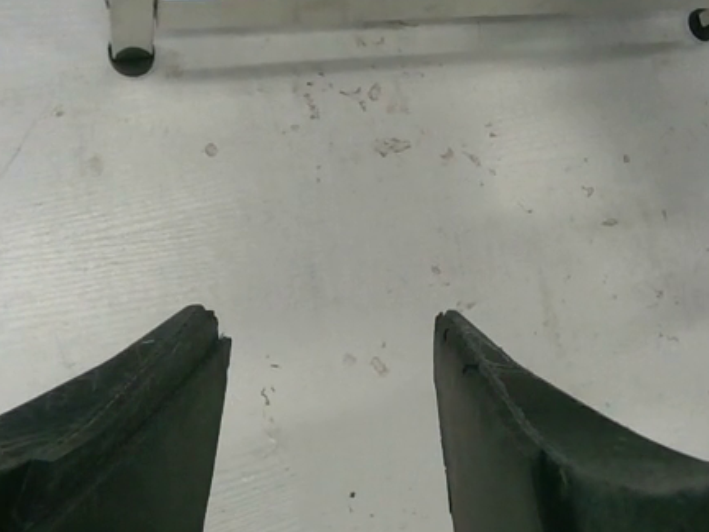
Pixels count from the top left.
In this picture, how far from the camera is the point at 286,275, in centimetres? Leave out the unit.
37

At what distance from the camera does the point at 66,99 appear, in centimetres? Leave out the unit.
35

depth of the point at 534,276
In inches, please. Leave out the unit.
16

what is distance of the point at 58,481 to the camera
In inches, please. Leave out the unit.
3

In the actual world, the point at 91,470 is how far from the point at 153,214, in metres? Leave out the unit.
0.29

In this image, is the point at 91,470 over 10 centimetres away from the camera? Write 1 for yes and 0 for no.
0

